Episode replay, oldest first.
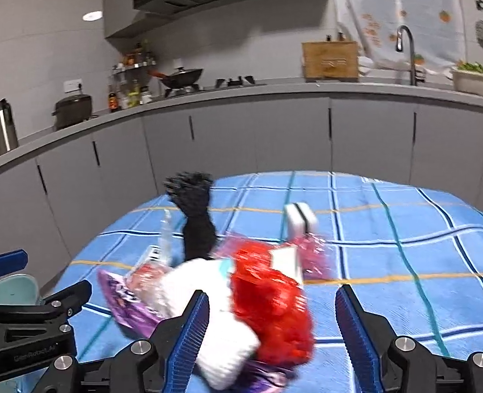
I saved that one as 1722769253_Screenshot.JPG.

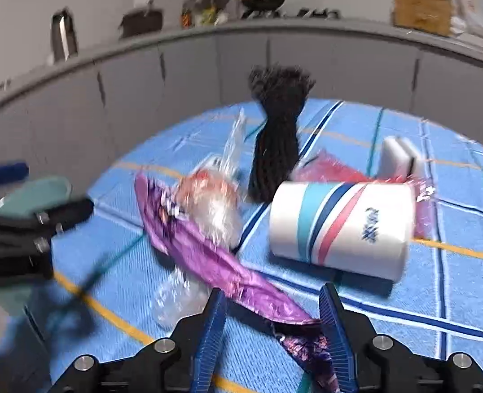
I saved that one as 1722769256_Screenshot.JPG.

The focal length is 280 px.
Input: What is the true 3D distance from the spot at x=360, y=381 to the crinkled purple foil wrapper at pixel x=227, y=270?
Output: A string stretched from the spot at x=360, y=381 to the crinkled purple foil wrapper at pixel x=227, y=270 would measure 10.3 cm.
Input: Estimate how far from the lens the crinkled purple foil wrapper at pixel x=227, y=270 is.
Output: The depth of the crinkled purple foil wrapper at pixel x=227, y=270 is 15.2 cm.
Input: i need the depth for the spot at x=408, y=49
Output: As far as I can tell, the spot at x=408, y=49 is 97.4 cm from the camera.
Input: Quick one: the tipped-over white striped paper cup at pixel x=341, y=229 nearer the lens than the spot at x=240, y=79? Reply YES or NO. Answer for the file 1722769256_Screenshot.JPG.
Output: YES
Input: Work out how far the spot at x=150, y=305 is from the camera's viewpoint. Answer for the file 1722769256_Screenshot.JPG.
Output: In camera coordinates, the spot at x=150, y=305 has a depth of 16.5 cm.
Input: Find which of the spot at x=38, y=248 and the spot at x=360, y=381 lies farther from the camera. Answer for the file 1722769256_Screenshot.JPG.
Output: Measured from the camera, the farther of the spot at x=38, y=248 and the spot at x=360, y=381 is the spot at x=38, y=248.
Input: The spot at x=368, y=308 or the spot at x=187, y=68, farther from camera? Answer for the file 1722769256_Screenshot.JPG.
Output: As for the spot at x=368, y=308 and the spot at x=187, y=68, the farther away is the spot at x=187, y=68.
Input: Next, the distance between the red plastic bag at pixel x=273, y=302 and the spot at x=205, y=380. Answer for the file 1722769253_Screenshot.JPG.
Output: The red plastic bag at pixel x=273, y=302 and the spot at x=205, y=380 are 9.7 cm apart.
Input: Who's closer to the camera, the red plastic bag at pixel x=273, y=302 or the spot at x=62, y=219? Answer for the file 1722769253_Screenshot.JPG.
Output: Between the red plastic bag at pixel x=273, y=302 and the spot at x=62, y=219, the one that comes first in depth is the red plastic bag at pixel x=273, y=302.
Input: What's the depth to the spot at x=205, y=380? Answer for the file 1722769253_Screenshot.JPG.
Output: The spot at x=205, y=380 has a depth from the camera of 17.7 cm.
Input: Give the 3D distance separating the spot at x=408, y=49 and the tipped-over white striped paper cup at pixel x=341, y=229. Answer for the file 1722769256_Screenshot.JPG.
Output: Straight-line distance, the spot at x=408, y=49 to the tipped-over white striped paper cup at pixel x=341, y=229: 128.9 cm.
